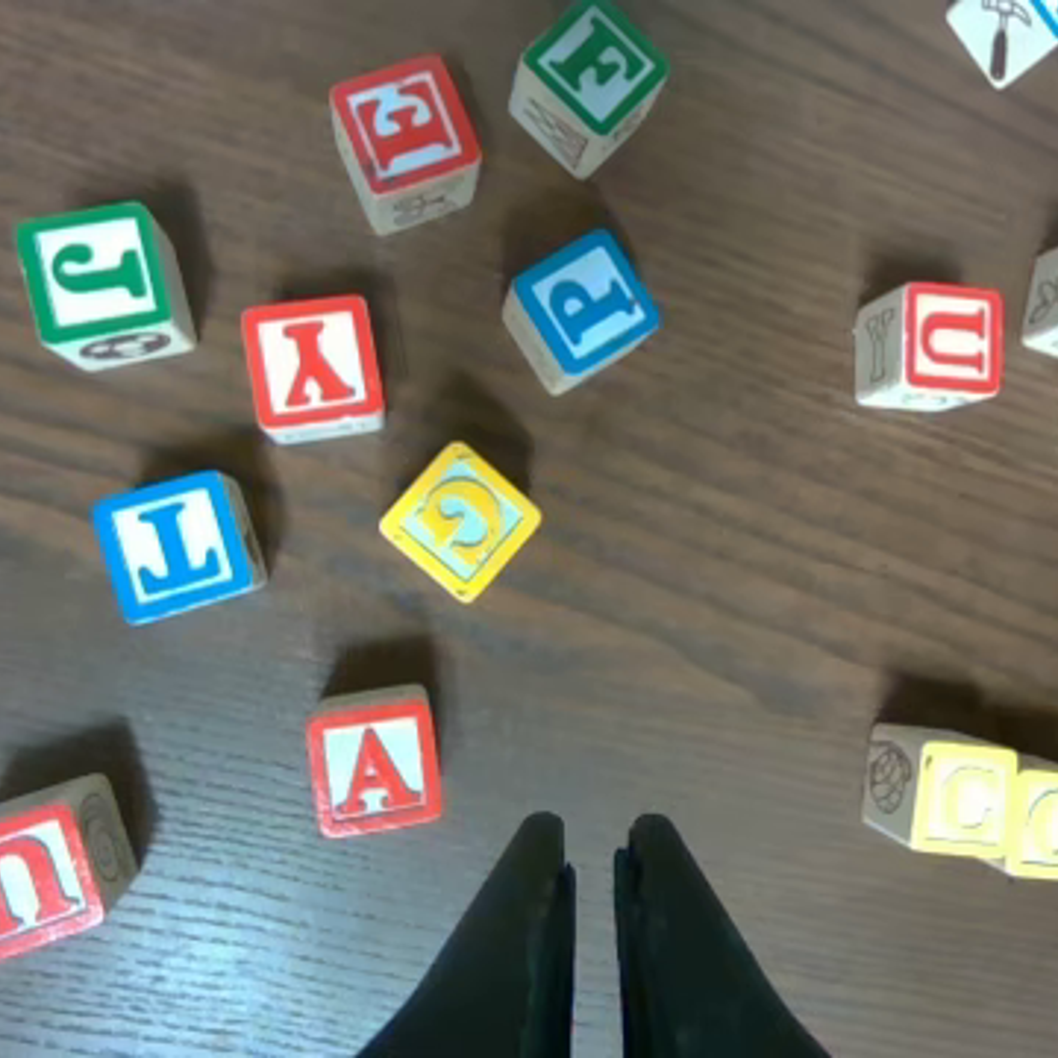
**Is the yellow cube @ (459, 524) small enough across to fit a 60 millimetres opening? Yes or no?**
yes

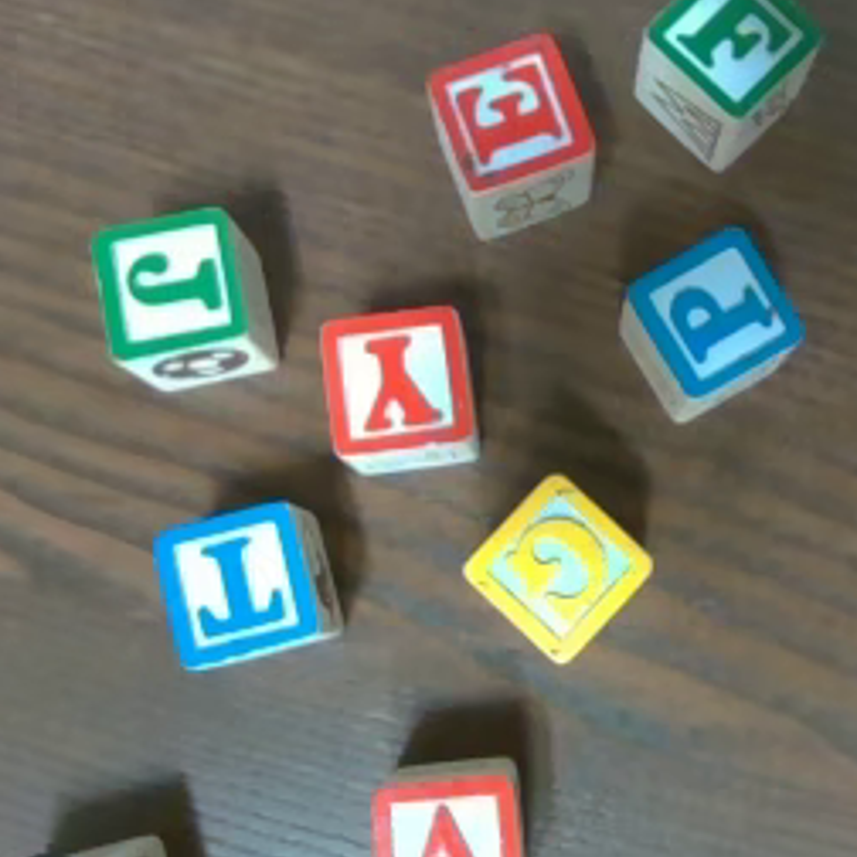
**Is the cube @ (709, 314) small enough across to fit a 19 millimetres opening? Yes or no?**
no

